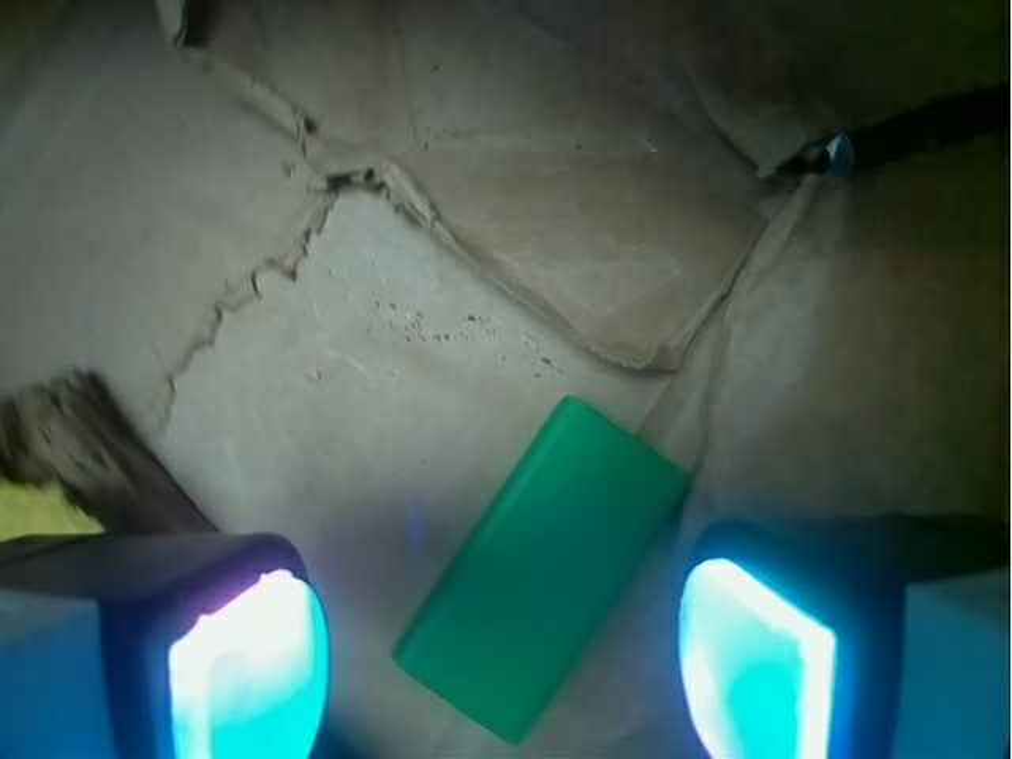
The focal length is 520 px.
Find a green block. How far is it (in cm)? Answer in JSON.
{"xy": [557, 546], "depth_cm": 10.3}
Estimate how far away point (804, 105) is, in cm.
10.2
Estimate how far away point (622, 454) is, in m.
0.10
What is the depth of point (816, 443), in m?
0.11
